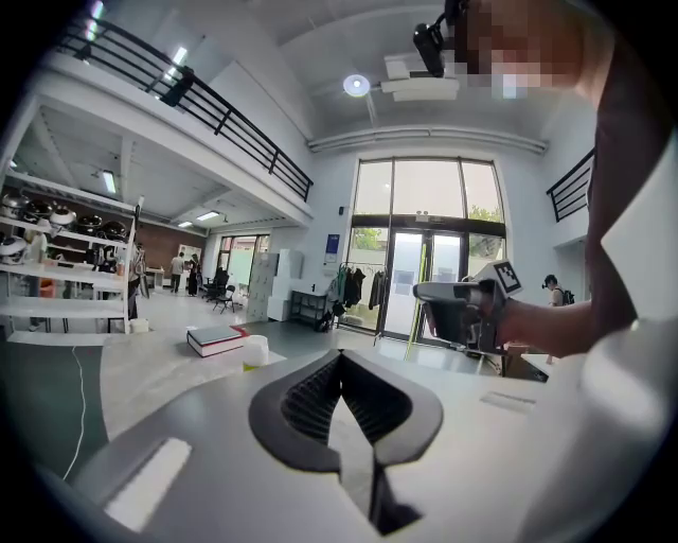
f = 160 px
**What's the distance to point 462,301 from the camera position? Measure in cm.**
~21 cm

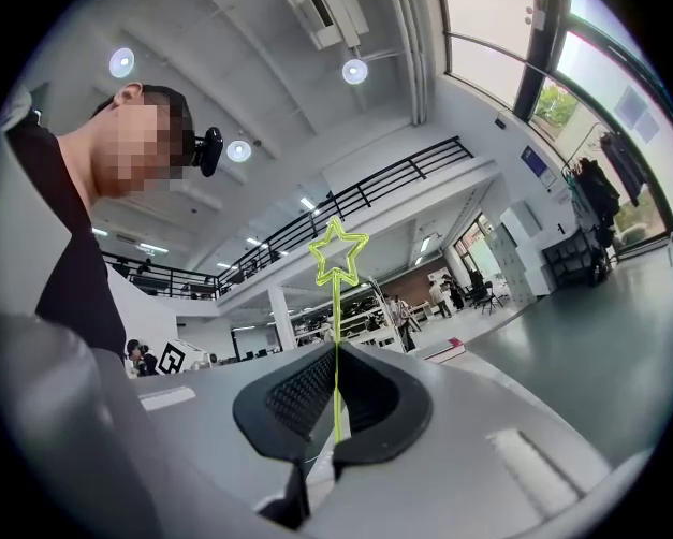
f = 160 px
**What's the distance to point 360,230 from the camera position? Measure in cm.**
~293 cm

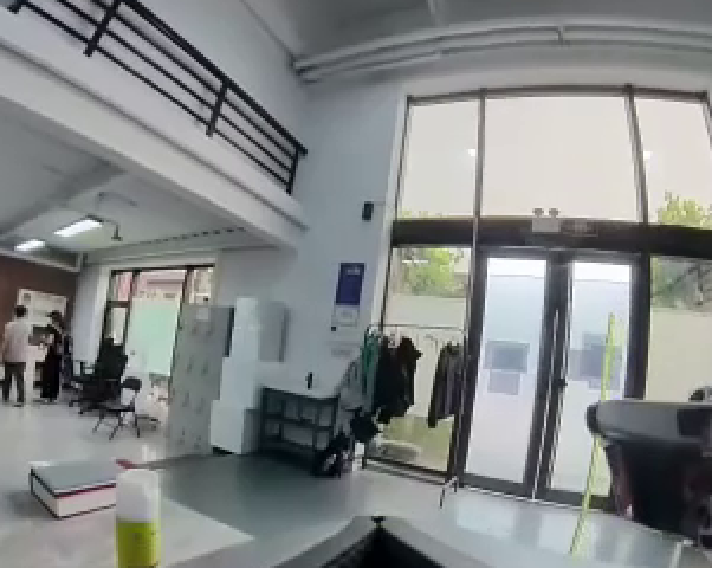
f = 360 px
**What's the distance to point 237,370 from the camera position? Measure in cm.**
~365 cm

